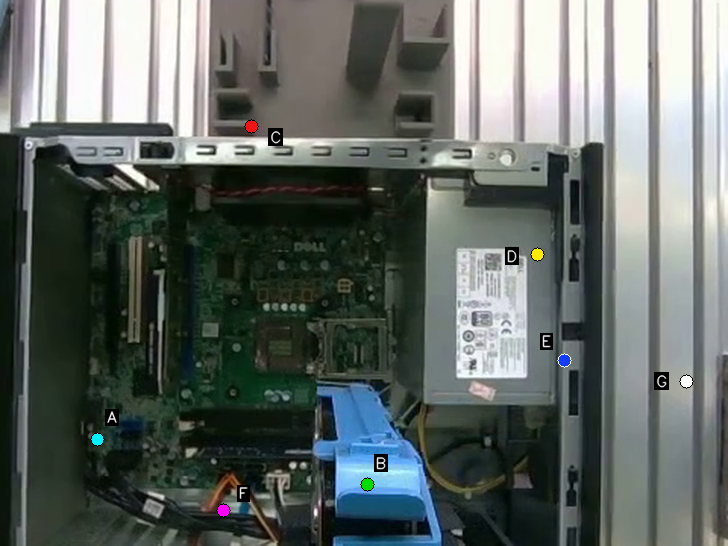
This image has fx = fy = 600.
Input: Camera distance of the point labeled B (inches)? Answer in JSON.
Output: {"estimate_in": 4.9}
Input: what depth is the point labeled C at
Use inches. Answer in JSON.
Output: {"estimate_in": 19.4}
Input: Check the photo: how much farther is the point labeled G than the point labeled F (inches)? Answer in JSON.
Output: {"estimate_in": 3.8}
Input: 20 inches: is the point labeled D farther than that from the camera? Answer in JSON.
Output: {"estimate": false}
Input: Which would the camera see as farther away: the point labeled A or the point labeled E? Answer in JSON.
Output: {"estimate": "point labeled A"}
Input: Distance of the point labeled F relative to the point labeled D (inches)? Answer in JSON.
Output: {"estimate_in": 11.6}
